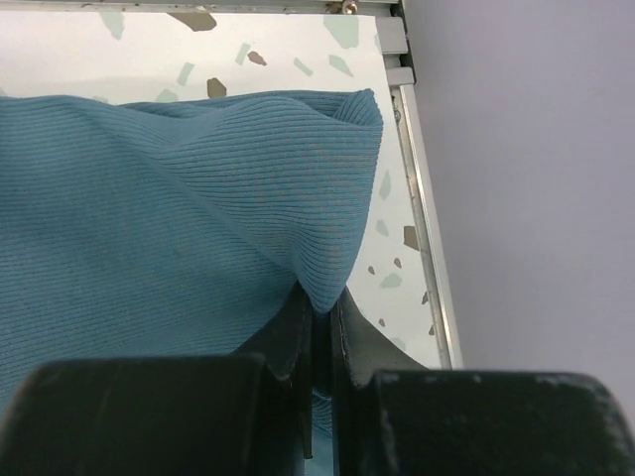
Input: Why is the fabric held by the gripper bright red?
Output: It isn't red; it's blue.
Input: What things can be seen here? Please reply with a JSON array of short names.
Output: ["ribbed blue cloth", "black gripper fingers", "speckled white surface", "metal rails", "plain grey area"]
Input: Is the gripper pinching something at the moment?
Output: Yes, a piece of cloth.
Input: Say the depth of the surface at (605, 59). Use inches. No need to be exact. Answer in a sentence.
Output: From the lens, the surface at (605, 59) is about 7 in away.
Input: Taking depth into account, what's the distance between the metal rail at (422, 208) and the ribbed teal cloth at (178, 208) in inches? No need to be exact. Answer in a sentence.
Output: From the metal rail at (422, 208) to the ribbed teal cloth at (178, 208) it is 6 in.
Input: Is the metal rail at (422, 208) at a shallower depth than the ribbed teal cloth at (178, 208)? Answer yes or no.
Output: no
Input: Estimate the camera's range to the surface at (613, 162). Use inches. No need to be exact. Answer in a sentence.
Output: The distance from the camera to the surface at (613, 162) comes out to 7 in.
